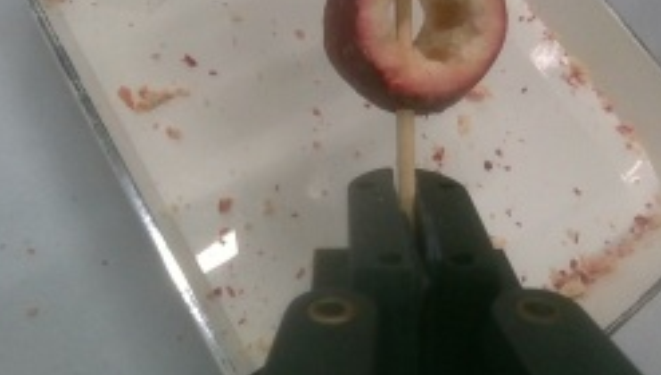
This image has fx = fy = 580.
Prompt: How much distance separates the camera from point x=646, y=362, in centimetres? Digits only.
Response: 14.0

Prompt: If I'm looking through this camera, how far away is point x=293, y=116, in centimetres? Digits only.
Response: 13.4

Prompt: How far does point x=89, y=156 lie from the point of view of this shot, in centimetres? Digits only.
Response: 11.7

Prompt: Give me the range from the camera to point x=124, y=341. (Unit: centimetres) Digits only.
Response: 10.4

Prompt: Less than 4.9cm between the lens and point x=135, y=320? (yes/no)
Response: no

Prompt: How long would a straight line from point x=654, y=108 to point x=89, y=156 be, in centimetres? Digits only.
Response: 15.4

